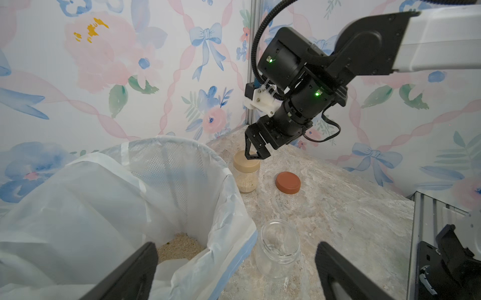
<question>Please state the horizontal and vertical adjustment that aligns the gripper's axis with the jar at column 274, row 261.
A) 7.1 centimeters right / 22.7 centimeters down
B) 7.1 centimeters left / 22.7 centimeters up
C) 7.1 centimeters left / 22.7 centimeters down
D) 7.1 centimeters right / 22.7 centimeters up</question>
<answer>A)</answer>
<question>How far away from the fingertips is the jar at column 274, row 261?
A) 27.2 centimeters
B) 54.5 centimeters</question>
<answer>A)</answer>
